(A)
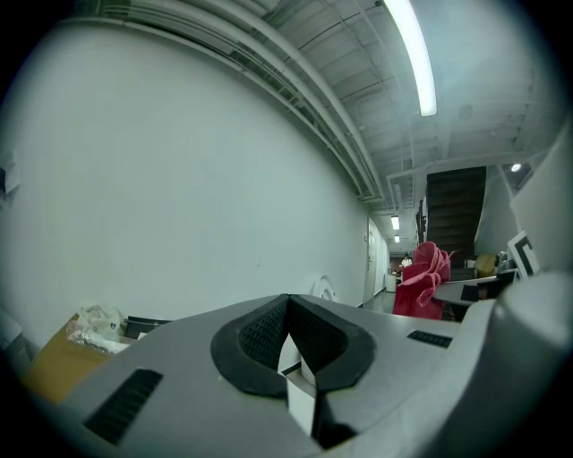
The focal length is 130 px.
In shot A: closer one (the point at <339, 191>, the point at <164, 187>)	point at <164, 187>
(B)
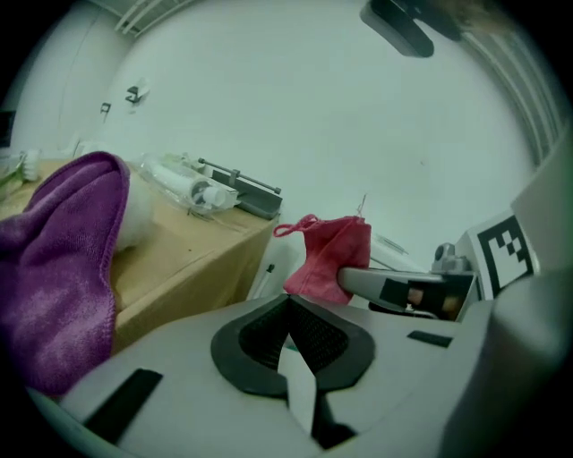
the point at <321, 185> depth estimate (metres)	0.41
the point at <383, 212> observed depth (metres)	0.39
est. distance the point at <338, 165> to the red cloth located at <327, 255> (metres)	0.35
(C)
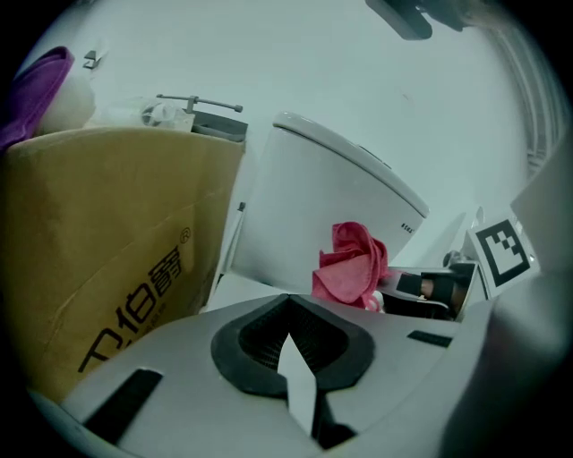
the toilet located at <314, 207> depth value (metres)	0.22
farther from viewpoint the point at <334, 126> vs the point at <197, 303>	point at <197, 303>
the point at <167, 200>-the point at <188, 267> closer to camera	point at <167, 200>
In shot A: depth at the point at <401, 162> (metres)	1.65
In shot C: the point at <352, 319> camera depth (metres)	0.07
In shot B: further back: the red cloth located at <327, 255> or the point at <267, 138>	point at <267, 138>
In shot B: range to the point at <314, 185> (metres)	0.41
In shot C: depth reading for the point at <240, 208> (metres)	0.44
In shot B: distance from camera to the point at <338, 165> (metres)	0.39
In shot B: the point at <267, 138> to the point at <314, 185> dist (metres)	0.23
